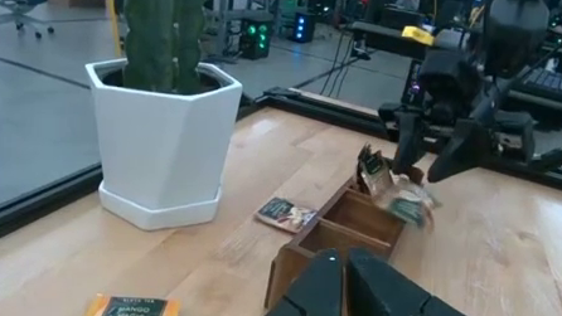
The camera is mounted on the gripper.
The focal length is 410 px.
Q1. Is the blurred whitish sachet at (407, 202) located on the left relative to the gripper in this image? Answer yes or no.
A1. no

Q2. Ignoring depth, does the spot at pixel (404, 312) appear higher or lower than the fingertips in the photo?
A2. In the photo, the spot at pixel (404, 312) appears lower than the fingertips.

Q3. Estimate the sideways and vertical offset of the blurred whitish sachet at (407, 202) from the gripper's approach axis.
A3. Move the gripper 94 millimeters right and 98 millimeters down.

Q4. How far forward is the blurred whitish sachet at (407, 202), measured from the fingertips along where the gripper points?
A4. 280 millimeters from the fingertips.

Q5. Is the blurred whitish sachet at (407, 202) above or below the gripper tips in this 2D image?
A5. In the 2D image, the blurred whitish sachet at (407, 202) is above the gripper tips.

